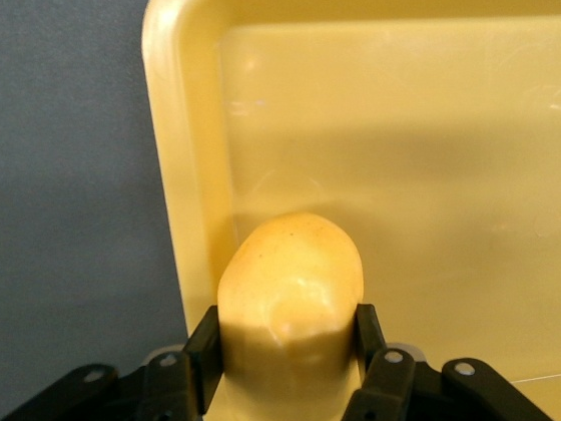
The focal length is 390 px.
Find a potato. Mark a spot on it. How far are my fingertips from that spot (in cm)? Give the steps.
Where the fingertips would meet: at (292, 341), depth ~ 16.4 cm
Potato: at (290, 290), depth ~ 14.3 cm
Forward = object depth - fingertip depth = 14.3 - 16.4 = -2.1 cm
Right of the fingertips ~ 0.1 cm
Down from the fingertips ~ -2.7 cm
Straight-line distance = sqrt(forward**2 + right**2 + down**2) = sqrt((-2.1)**2 + 0.1**2 + (-2.7)**2) = 3.4 cm
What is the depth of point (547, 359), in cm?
24.2
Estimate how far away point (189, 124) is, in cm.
15.3
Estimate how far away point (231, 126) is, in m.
0.179
